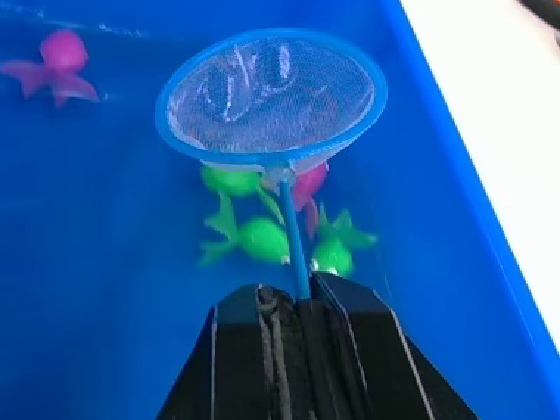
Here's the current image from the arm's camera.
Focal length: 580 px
By my estimate, pixel [370, 261] is 24.6 centimetres from the camera.
As the crow flies, pixel [370, 261] to pixel [464, 263] is 4.3 centimetres.
Looking at pixel [464, 263] and pixel [448, 419], what sits nearer the lens is pixel [448, 419].
Relative to the camera, pixel [282, 81] sits at a depth of 19.7 centimetres.
From where the picture was taken, pixel [327, 152] is about 18.0 centimetres away.
